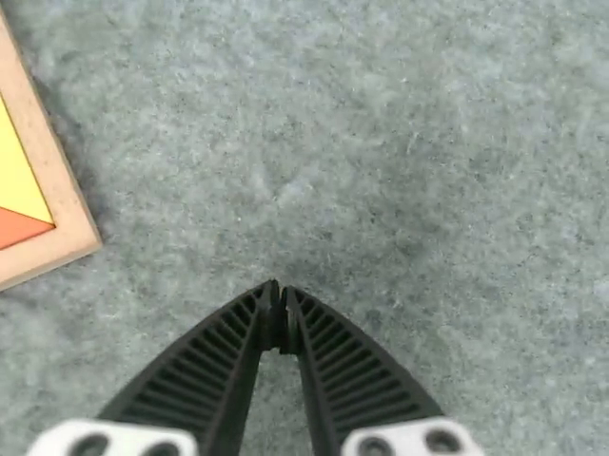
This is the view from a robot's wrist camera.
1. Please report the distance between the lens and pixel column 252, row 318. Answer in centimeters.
Close to 11.0 cm.
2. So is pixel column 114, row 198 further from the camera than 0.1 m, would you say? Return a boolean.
true
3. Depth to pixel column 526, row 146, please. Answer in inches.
The camera is 7.2 in from pixel column 526, row 146.
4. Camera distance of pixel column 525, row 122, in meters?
0.187 m.
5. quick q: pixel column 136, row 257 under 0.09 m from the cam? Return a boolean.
false
